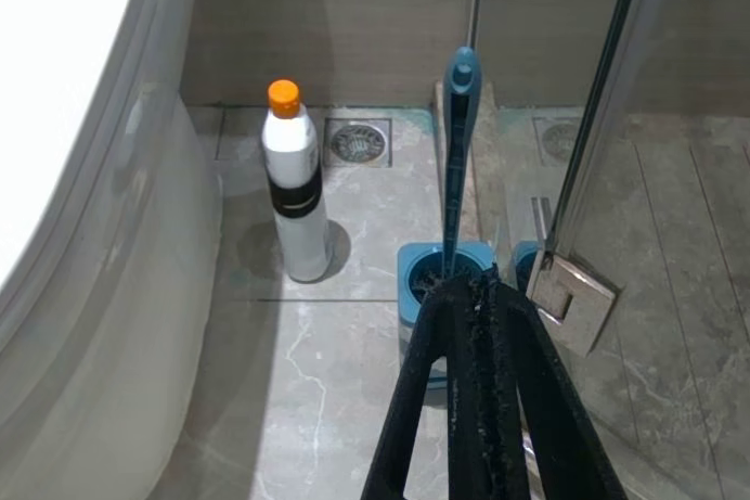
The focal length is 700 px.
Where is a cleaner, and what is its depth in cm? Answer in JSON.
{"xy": [289, 133], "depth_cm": 66.8}
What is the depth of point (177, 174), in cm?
71.9
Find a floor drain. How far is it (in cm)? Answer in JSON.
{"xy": [357, 141], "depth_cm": 93.8}
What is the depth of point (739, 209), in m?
0.371
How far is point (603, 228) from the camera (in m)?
0.437
